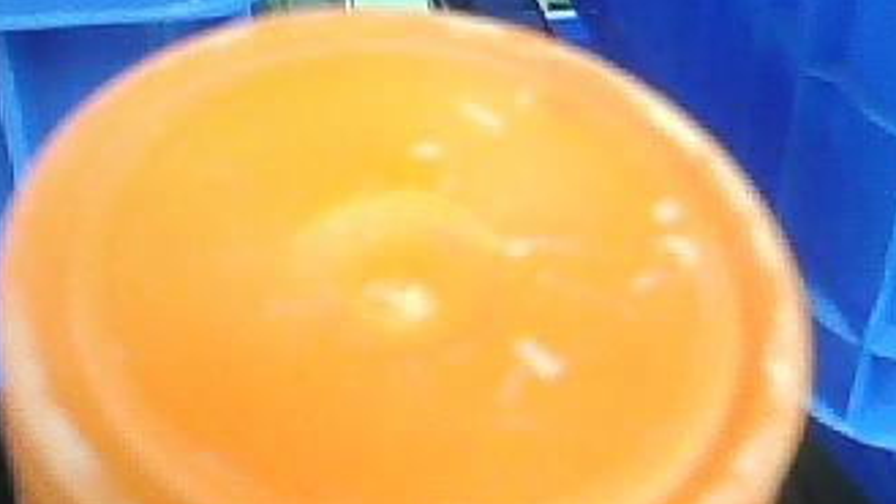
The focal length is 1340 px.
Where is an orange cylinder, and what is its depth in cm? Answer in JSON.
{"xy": [401, 336], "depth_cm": 7.7}
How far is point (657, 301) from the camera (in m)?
0.081
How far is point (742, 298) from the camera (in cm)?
8.1
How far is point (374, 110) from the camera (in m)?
0.090
